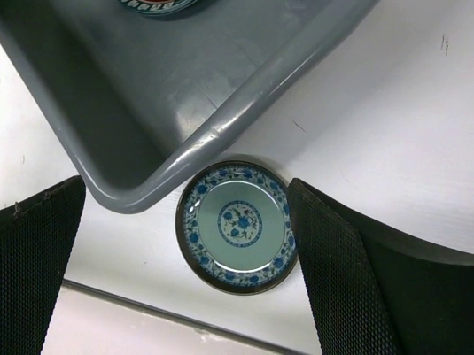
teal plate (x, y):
(240,227)
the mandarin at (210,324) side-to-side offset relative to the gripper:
not in the image
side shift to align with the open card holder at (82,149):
can't see any open card holder
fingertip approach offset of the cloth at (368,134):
not in this picture
